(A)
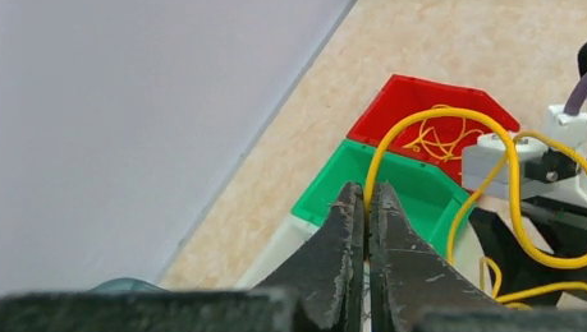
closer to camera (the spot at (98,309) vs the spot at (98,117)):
spot at (98,309)
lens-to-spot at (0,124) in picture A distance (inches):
25.8
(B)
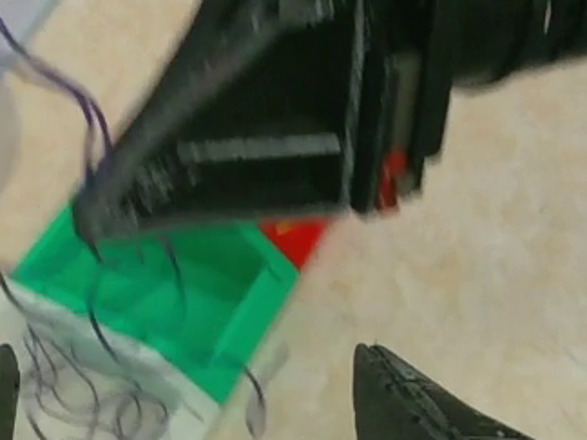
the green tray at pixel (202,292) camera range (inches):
24.9
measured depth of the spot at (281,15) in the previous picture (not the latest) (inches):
36.6
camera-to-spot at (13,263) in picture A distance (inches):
27.5
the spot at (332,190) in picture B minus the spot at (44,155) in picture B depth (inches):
-19.8
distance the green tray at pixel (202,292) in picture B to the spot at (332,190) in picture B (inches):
16.0
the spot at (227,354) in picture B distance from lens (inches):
21.7
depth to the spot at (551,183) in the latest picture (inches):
26.1
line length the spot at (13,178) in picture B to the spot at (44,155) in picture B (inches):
1.5
